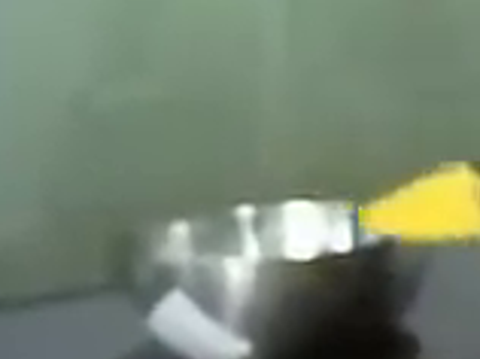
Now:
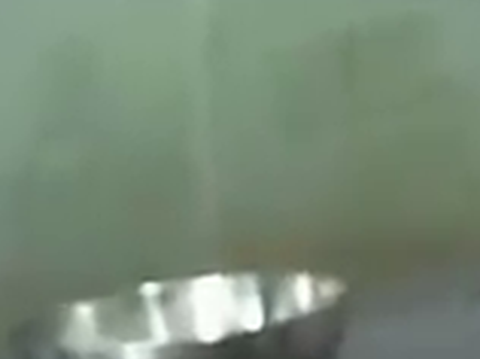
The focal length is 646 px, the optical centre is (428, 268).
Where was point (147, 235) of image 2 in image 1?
[222, 164]
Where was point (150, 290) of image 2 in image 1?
[243, 212]
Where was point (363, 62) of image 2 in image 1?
[435, 0]
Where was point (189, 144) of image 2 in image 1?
[264, 76]
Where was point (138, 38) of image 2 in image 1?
out of view
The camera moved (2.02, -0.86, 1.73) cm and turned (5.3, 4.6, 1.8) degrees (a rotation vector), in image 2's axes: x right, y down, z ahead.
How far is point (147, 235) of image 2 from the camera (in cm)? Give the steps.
Same point in image 1: (222, 164)
Lens distortion: too large to triangulate
Depth ≈ 68.4 cm
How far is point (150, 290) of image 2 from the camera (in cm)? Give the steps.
Same point in image 1: (243, 212)
Lens distortion: too large to triangulate
Depth ≈ 43.9 cm
